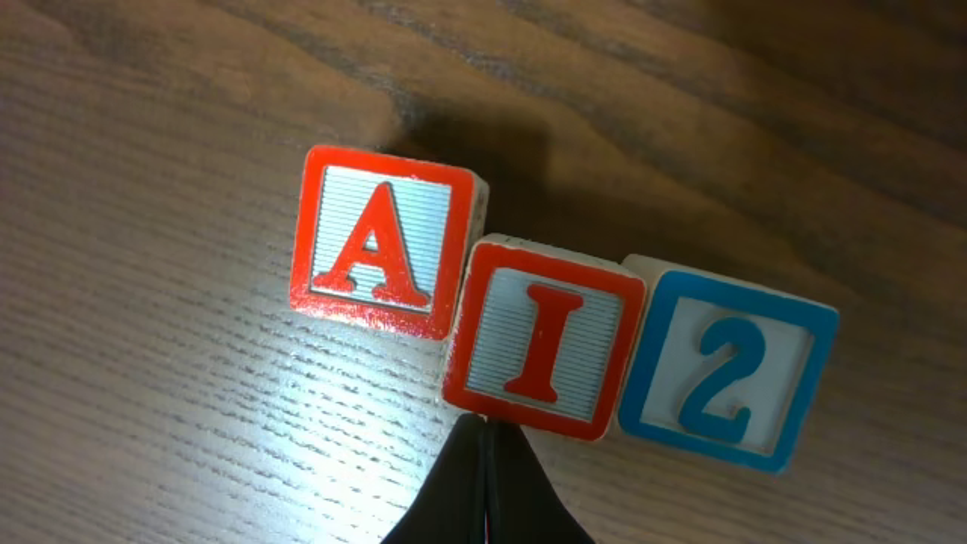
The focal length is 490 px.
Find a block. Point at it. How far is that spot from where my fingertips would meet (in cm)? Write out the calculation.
Where the fingertips would meet: at (477, 450), depth ≈ 9.5 cm
Block: at (390, 209), depth ≈ 8.3 cm
Forward = object depth - fingertip depth = 8.3 - 9.5 = -1.2 cm
Right of the fingertips ≈ -1.5 cm
Down from the fingertips ≈ -4.5 cm
Straight-line distance = √(forward² + right² + down²) = √((-1.2)² + (-1.5)² + (-4.5)²) = 4.9 cm
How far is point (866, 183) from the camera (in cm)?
10.4
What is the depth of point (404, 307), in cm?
8.4
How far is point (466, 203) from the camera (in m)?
0.082
